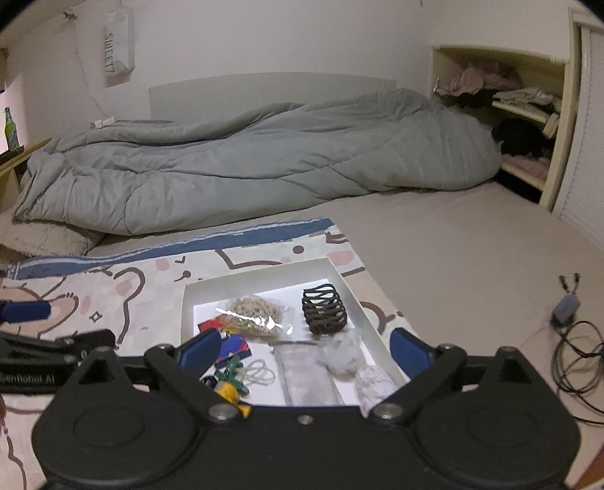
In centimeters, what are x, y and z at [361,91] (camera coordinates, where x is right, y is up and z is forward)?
(25.7, 81.5, 115.3)

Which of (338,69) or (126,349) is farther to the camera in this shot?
(338,69)

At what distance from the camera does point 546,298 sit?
47.5 centimetres

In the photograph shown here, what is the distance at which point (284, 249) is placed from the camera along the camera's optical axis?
0.620 metres

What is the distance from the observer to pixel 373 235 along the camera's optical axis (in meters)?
0.683

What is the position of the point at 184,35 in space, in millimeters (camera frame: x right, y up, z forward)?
(-516, 944, 799)

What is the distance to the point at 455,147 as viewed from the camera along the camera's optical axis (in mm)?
904

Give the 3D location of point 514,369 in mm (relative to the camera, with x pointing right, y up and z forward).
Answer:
(67, -35, 68)

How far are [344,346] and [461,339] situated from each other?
0.222 meters

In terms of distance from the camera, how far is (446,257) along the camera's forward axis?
0.607m

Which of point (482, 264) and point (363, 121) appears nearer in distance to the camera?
point (482, 264)

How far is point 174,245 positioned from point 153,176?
27.1 cm

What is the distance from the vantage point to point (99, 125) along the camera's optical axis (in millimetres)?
765

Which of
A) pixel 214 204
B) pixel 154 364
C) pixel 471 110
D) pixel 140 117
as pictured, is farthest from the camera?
pixel 471 110

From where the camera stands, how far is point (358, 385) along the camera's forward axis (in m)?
0.332

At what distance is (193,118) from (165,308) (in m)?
0.922

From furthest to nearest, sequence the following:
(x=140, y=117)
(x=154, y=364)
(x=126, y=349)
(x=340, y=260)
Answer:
(x=140, y=117), (x=340, y=260), (x=126, y=349), (x=154, y=364)

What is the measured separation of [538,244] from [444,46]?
1.104 m

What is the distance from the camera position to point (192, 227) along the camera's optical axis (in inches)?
28.39

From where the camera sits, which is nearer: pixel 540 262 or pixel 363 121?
pixel 540 262

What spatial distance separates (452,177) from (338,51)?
2.555 feet

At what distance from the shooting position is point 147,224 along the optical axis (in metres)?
0.677

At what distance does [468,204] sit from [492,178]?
36.2cm
